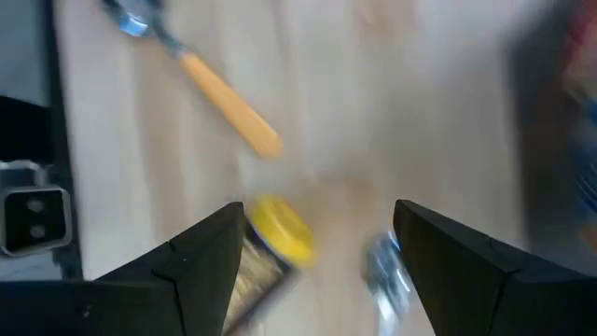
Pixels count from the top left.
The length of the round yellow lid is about 4.5 cm.
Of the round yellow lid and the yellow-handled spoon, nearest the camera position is the round yellow lid.
